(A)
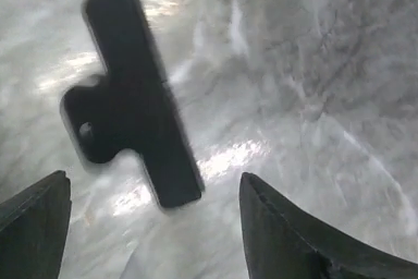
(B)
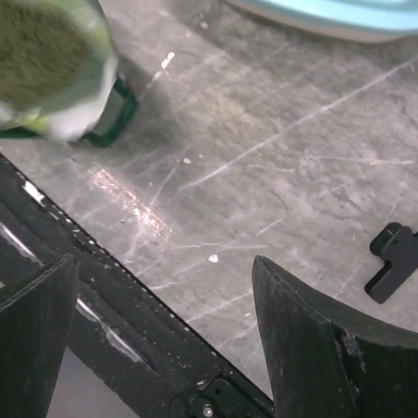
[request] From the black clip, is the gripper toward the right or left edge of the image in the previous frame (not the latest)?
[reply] right
